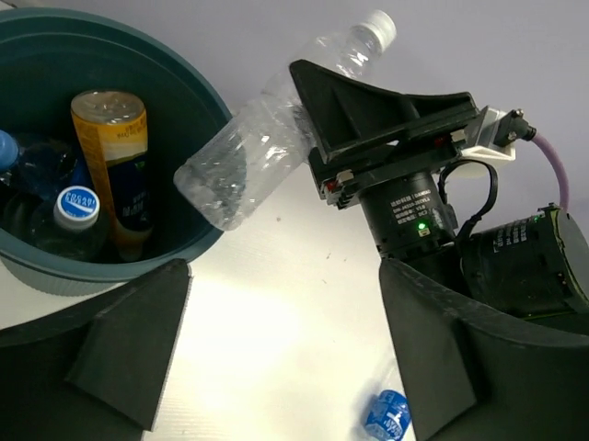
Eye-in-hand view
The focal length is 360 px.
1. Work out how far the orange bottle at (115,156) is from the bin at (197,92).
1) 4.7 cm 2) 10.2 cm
2
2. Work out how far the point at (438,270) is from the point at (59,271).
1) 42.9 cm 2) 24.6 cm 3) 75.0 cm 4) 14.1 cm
2
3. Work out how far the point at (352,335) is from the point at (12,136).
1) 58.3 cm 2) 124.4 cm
1
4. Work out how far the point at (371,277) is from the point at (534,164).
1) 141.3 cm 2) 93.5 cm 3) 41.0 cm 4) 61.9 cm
3
